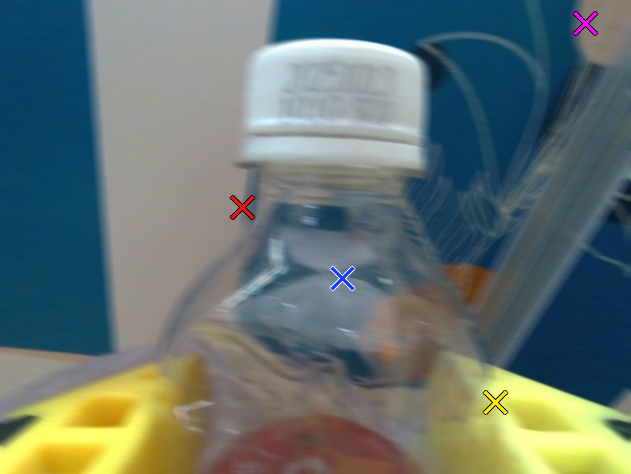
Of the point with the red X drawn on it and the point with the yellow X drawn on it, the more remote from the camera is the point with the red X drawn on it.
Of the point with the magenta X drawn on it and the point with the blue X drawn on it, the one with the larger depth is the point with the magenta X drawn on it.
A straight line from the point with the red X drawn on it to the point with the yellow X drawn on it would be 29 cm long.
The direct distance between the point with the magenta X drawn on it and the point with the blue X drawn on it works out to 32 cm.
